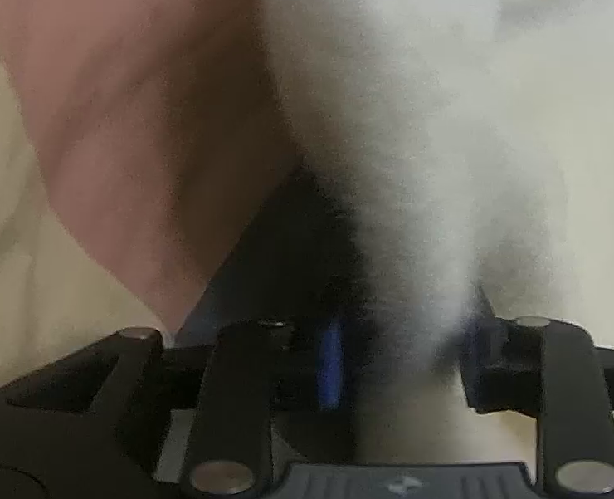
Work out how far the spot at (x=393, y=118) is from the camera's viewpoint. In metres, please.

around 0.118 m

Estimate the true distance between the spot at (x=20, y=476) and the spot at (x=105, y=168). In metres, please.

around 0.091 m

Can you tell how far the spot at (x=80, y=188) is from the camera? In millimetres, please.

around 137 mm

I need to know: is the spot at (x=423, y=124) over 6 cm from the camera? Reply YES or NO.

YES

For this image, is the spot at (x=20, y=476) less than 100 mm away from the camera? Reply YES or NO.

YES

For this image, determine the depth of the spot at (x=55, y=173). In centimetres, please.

around 13.3 cm

